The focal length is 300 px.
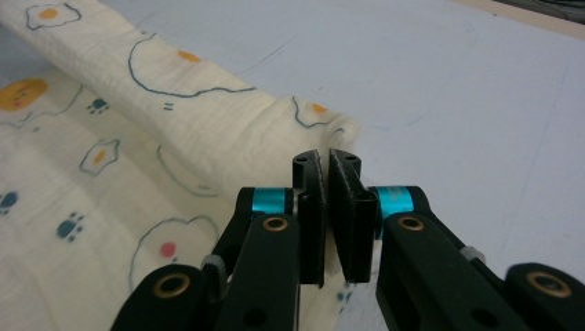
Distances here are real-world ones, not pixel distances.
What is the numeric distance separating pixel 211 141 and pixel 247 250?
64 millimetres

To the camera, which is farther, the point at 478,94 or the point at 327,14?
the point at 327,14

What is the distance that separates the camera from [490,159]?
18.8 centimetres

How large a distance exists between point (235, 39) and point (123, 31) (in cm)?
10.9

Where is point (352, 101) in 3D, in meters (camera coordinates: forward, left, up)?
(0.221, -0.045, 0.047)

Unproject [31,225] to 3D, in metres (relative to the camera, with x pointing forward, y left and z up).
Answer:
(0.169, 0.148, -0.034)

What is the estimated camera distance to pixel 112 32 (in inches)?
7.20

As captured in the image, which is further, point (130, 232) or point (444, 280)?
point (130, 232)

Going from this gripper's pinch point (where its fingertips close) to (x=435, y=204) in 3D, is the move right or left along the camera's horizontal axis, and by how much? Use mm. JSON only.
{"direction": "right", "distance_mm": 73}

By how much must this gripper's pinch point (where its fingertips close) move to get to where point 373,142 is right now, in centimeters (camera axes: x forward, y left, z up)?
(8.6, -4.5, 2.1)

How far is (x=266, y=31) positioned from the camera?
0.281m

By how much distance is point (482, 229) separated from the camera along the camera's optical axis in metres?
0.161

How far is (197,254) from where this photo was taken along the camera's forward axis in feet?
0.513

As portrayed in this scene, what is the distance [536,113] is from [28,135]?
358 millimetres

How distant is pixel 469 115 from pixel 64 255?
0.871ft

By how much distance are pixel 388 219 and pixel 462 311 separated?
0.084 feet

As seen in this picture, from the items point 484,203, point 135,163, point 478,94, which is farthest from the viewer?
point 478,94

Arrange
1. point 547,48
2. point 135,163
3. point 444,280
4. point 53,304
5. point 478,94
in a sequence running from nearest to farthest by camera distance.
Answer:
1. point 444,280
2. point 53,304
3. point 135,163
4. point 478,94
5. point 547,48

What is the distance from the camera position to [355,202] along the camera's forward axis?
0.073m

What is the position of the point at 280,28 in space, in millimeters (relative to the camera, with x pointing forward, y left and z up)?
(282, 11, 129)

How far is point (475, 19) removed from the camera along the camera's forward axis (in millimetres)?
284

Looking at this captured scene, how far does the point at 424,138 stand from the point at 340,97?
0.219ft

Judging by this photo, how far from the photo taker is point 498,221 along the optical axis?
0.164 meters

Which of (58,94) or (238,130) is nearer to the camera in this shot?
(238,130)

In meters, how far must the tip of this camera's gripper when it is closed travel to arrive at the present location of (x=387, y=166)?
0.090

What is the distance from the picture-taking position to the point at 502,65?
242mm

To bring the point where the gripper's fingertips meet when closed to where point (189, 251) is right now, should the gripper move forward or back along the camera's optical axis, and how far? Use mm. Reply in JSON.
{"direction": "forward", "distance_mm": 45}
